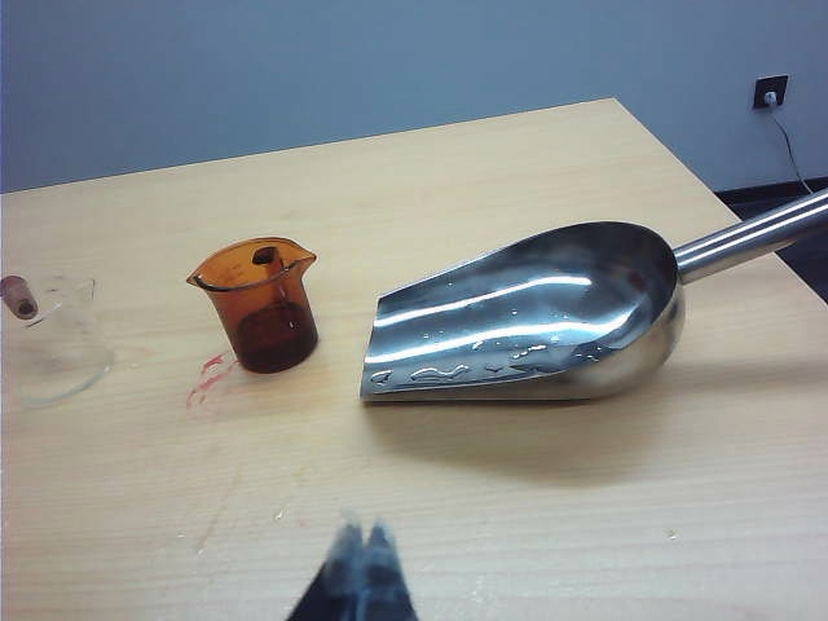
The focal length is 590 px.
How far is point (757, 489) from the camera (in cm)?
23.8
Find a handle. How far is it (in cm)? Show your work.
Position in the image: (771, 232)
Edges: (748, 220), (761, 254)
Apparent span = √((761 − 748)² + (254 − 220)²) = 36 px
Physical span ≈ 1.7 cm
Distance from the camera = focal length × physical span / apparent span = 590 × 1.7 / 36 = 27.9 cm
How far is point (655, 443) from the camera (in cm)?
26.5
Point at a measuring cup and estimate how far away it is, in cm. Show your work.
Position in the image: (263, 298)
Edges: (234, 243), (307, 355)
Apparent span = √((307 − 234)² + (355 − 243)²) = 134 px
Physical span ≈ 8.0 cm
Distance from the camera = focal length × physical span / apparent span = 590 × 8.0 / 134 = 35.2 cm
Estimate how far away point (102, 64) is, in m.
1.542
